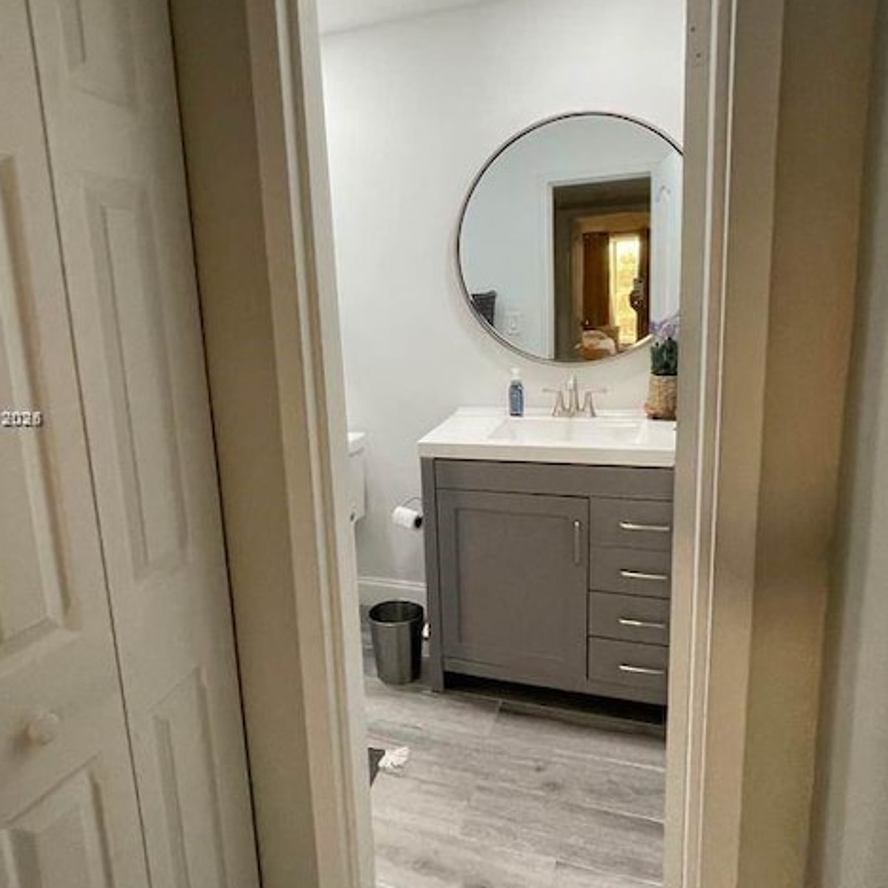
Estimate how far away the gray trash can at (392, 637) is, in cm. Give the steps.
Edge pixels: (395, 599), (395, 686)
Physical size ≈ 33.2 cm
Apparent size = 686 - 599 = 87 px
Focal length ≈ 620 px
Distance from the camera = focal length × physical size / apparent size = 620 × 33.2 / 87 = 236.6 cm
